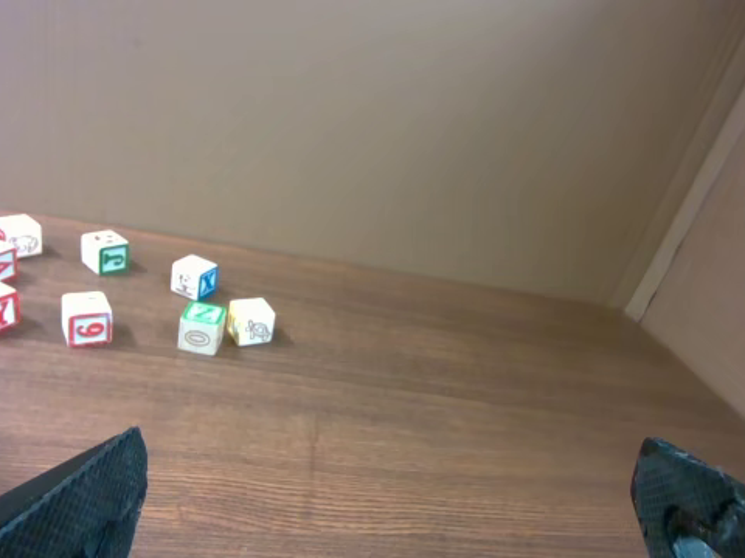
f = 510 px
If someone said the camera shows the white cube at [87, 312] on the gripper's left, would you agree or disagree?
Agree
To shift the view from the white cube at [87, 312] toward the green-faced cube at [204, 316], should the camera pan right or left?
Right
